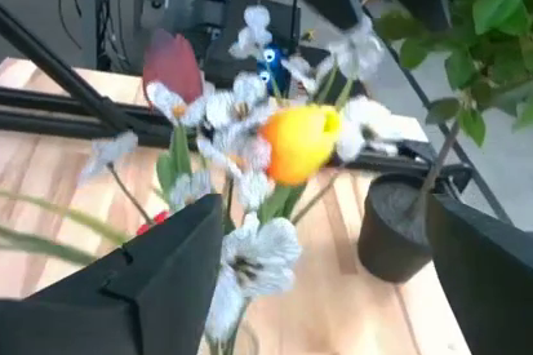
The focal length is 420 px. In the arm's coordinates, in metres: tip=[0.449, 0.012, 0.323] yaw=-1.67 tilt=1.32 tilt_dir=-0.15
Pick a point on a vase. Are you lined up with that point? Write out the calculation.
Vase: at (248, 349)
Where the gripper would land, going straight down: below the image
Gap right in the image: about 0.006 m
Gap up in the image: about 0.146 m
Image right, in the arm's axes = (cos(yaw), sin(yaw)) = (cos(-1.67), sin(-1.67)) = (-0.099, -0.995)
Image up, in the arm's axes = (-sin(yaw), cos(yaw)) = (0.995, -0.099)
Move = gap right * image right + gap up * image up = 0.006 * (-0.099, -0.995) + 0.146 * (0.995, -0.099) = (0.145, -0.020) m
New position = tip + move = (0.449, 0.012) + (0.145, -0.020) = (0.594, -0.008) m
Length of the move = sqrt(0.145^2 + (-0.020)^2) = 0.146 m
Lined up (within 0.02 m)? 0.146 >= 0.02, so no
